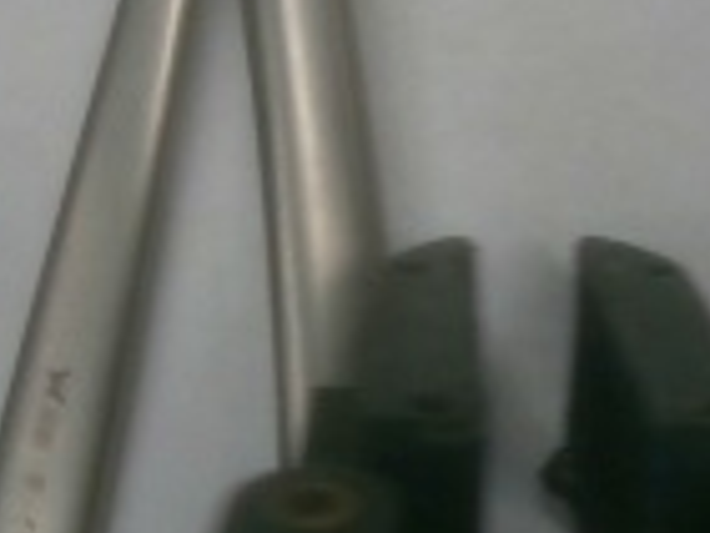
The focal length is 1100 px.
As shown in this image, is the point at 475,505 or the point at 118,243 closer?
the point at 475,505

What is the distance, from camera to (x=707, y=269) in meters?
0.113

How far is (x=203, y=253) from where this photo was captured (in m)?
0.121

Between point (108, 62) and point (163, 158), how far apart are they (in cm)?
1.3

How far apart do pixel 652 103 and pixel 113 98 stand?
5.9cm

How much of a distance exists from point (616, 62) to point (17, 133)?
0.220ft

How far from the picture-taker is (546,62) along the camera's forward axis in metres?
0.118

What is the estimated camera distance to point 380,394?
0.076 m

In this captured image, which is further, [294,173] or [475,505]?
[294,173]

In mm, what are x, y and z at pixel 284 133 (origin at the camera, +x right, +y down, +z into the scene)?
(-7, -15, 120)

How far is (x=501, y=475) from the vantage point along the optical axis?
0.115 meters

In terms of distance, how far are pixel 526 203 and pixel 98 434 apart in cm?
5.3

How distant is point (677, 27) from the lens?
0.380ft

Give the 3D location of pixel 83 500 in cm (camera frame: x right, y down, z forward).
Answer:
(-2.9, 2.5, 12.1)

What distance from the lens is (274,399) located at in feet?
0.390

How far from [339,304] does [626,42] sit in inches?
1.65

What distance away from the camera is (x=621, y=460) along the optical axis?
79 mm

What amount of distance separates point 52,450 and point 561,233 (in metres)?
0.060

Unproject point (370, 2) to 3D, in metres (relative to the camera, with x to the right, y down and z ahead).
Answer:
(0.002, -0.029, 0.121)

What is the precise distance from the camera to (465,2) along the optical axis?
11.9 centimetres

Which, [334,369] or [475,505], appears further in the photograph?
[334,369]
